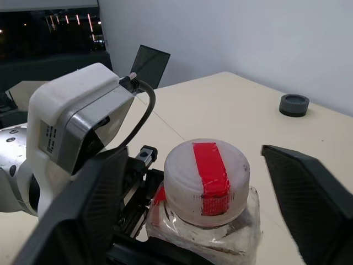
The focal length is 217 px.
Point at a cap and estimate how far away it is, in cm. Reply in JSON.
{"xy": [206, 179], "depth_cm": 7.5}
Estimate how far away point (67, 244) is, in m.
0.057
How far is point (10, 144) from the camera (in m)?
0.157
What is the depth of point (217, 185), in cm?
7.4
